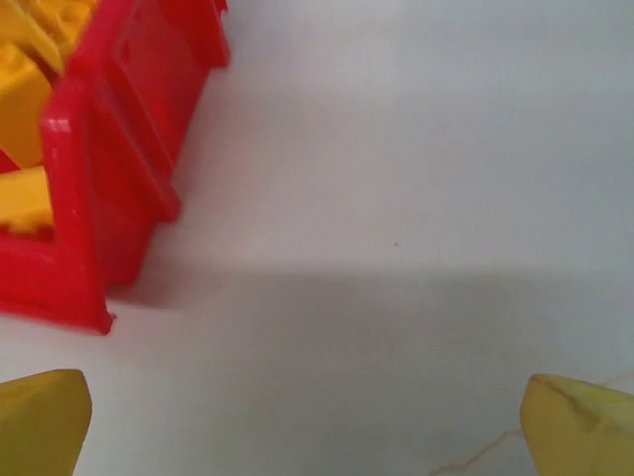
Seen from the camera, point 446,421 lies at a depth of 14.1 cm.
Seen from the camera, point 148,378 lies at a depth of 15.0 cm.
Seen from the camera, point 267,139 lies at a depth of 19.9 cm.
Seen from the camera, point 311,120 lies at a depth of 20.4 cm.
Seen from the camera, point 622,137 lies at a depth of 19.2 cm.
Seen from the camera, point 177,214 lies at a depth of 17.7 cm.
